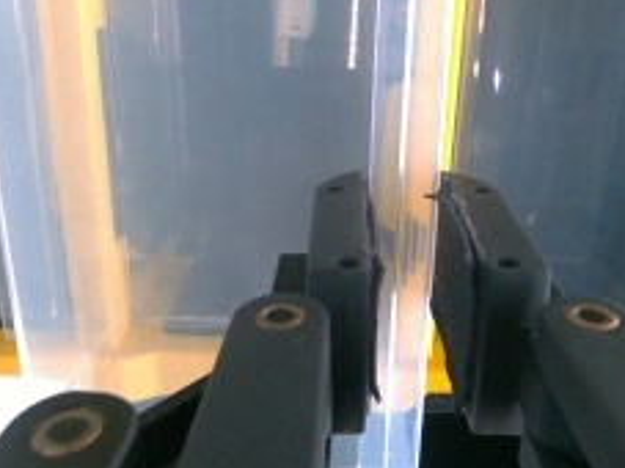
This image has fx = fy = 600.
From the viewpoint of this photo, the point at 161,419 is 6.9 cm away.
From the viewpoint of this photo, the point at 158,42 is 15.6 cm away.
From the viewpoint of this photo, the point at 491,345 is 7.9 cm away.
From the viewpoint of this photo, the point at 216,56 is 15.8 cm away.
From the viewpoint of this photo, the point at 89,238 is 17.0 cm away.
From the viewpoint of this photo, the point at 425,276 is 10.3 cm away.
